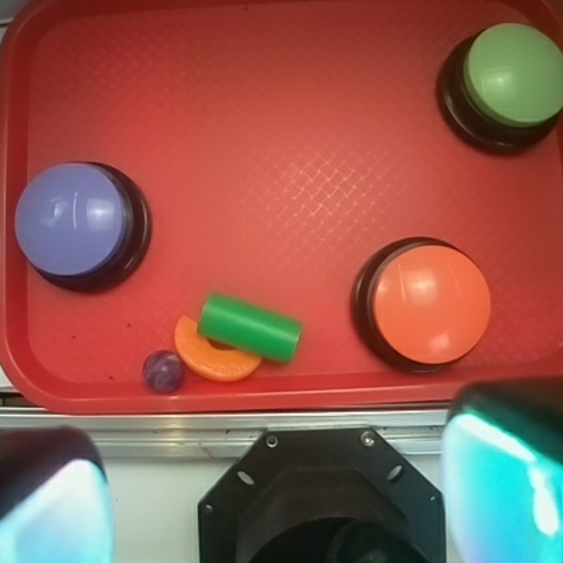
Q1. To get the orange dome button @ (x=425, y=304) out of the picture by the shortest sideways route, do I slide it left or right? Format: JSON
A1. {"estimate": "right"}

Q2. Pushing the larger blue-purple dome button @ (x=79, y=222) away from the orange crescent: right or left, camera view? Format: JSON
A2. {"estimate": "left"}

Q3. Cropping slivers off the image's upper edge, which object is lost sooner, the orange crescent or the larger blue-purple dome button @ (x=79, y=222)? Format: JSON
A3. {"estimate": "the larger blue-purple dome button"}

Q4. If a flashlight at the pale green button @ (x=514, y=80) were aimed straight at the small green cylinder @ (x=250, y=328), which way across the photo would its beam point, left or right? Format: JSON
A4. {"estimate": "left"}

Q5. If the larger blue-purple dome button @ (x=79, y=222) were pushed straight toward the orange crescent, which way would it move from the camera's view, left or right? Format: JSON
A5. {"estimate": "right"}

